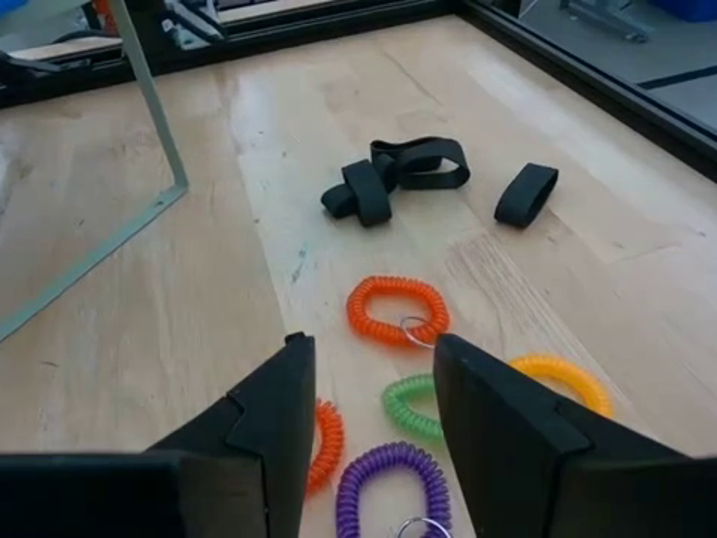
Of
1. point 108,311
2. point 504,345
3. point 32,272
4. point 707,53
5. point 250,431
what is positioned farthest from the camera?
point 707,53

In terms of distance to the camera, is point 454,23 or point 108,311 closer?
point 108,311

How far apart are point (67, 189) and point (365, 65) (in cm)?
31.5

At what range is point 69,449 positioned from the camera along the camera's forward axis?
219mm

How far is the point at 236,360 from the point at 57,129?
0.360 metres

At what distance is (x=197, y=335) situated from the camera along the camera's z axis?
0.265 m

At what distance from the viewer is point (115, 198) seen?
1.192 ft

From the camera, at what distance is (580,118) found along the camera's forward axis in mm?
404

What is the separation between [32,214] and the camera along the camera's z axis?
355 millimetres

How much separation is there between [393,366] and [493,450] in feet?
0.560

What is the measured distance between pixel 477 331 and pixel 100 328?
21.4 cm

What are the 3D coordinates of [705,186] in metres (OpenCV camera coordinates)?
(0.230, -0.055, 0.333)

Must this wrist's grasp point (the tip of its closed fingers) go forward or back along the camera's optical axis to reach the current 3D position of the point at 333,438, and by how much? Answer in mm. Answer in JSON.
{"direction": "forward", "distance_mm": 106}

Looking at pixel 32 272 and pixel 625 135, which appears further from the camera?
pixel 625 135

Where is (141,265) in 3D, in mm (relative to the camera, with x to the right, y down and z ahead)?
(-144, -2, 308)

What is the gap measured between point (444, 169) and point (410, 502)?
0.786 ft

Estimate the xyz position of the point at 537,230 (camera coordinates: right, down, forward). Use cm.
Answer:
(11.2, -2.4, 31.2)

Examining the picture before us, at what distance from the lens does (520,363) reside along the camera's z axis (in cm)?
23.8

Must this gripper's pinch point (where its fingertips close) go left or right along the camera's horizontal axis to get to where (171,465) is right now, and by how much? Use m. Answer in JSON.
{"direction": "left", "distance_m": 0.016}

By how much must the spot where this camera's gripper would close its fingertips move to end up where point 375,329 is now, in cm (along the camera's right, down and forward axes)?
(0.6, 1.3, 14.8)

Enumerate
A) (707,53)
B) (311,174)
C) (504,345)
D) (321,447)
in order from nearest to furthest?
(321,447) < (504,345) < (311,174) < (707,53)

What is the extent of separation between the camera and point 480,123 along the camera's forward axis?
0.410 m

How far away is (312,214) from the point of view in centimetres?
33.6

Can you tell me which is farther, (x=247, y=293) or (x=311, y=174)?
(x=311, y=174)

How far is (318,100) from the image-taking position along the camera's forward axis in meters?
0.458

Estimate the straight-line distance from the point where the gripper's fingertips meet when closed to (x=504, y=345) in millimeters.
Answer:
160

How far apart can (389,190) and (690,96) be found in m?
2.361
